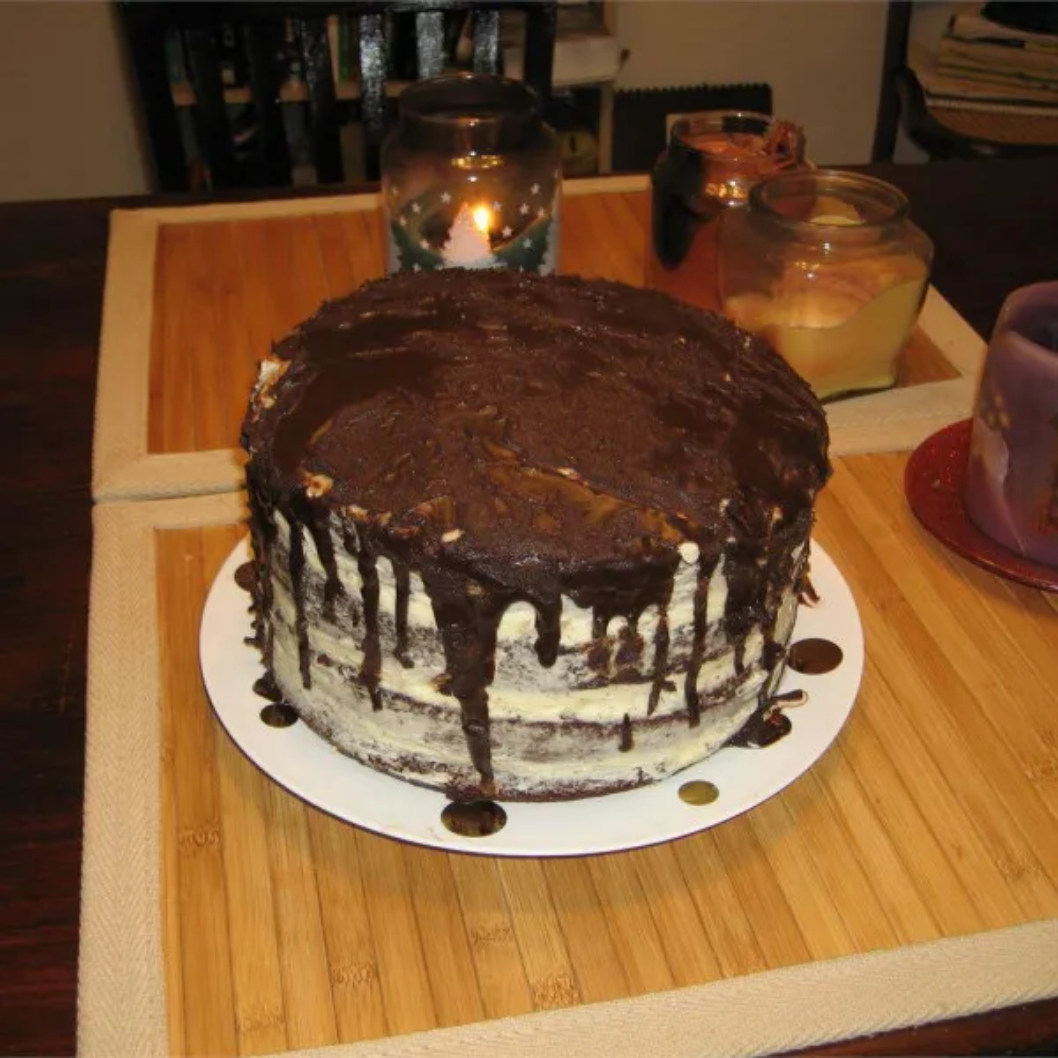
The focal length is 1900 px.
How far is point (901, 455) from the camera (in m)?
0.956
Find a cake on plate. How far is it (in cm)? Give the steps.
Position in the image: (529, 531)
Edge pixels: (249, 505), (804, 552)
Span in pixels = sqrt((804 - 249)^2 + (552 - 505)^2) = 557 px
Actual span ≈ 21.7 cm
Depth = focal length * actual span / span in pixels = 1900 * 21.7 / 557 = 74.0 cm
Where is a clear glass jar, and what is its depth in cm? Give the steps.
Position in the image: (827, 275)
Edge pixels: (774, 177), (887, 387)
Span in pixels = sqrt((887 - 774)^2 + (387 - 177)^2) = 238 px
Actual span ≈ 12.2 cm
Depth = focal length * actual span / span in pixels = 1900 * 12.2 / 238 = 97.4 cm
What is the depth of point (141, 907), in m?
0.735
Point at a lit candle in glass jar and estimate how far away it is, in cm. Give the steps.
Position in the image: (471, 178)
Edge pixels: (462, 74), (478, 267)
Span in pixels = sqrt((478 - 462)^2 + (267 - 74)^2) = 194 px
Actual span ≈ 10.1 cm
Depth = focal length * actual span / span in pixels = 1900 * 10.1 / 194 = 98.9 cm
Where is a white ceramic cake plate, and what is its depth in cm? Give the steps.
Position in the image: (533, 817)
Edge pixels: (231, 737), (829, 743)
Span in pixels = sqrt((829 - 231)^2 + (743 - 737)^2) = 598 px
Actual span ≈ 24.0 cm
Depth = focal length * actual span / span in pixels = 1900 * 24.0 / 598 = 76.3 cm
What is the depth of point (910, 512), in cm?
91.6
